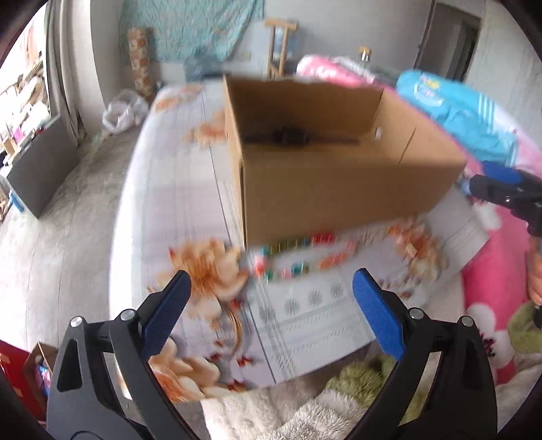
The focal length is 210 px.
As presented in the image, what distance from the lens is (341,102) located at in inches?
13.15

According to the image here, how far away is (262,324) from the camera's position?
6.74 inches

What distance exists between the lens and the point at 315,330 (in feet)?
0.560

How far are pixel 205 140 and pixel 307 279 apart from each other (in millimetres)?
284

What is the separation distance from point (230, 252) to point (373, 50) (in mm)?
2704

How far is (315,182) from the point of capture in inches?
5.99

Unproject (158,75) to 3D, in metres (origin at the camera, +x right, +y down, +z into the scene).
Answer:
(-1.123, -1.378, 1.464)

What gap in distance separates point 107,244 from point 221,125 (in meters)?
0.736

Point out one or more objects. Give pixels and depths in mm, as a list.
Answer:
- flowered sheet [305,322]: 175 mm

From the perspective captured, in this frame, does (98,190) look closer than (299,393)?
No

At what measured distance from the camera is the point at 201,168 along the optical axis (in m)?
0.288

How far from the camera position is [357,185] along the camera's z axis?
6.59 inches

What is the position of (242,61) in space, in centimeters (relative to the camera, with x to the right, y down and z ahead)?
(-30.1, -156.0, 166.1)

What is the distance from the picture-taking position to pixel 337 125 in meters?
0.376

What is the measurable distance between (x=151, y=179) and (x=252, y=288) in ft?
0.703

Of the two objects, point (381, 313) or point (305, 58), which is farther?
point (305, 58)

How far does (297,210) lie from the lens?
178 millimetres

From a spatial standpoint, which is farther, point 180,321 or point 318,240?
point 318,240
